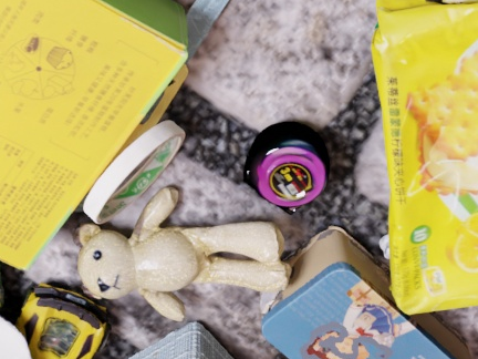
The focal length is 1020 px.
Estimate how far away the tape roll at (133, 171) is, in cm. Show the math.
Edge pixels: (88, 217), (178, 126)
Actual span ~ 8.7 cm
Span in the image = sqrt((178 - 88)**2 + (217 - 126)**2) = 128 px
Depth = focal length * actual span / span in the image = 1020 * 8.7 / 128 = 69.3 cm
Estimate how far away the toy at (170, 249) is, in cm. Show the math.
Edge pixels: (82, 286), (278, 228)
Actual span ~ 14.7 cm
Span in the image = sqrt((278 - 82)**2 + (286 - 228)**2) = 204 px
Depth = focal length * actual span / span in the image = 1020 * 14.7 / 204 = 73.5 cm
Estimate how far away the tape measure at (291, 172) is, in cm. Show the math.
Edge pixels: (287, 121), (287, 212)
Actual span ~ 6.3 cm
Span in the image = 212 - 121 = 91 px
Depth = focal length * actual span / span in the image = 1020 * 6.3 / 91 = 70.6 cm
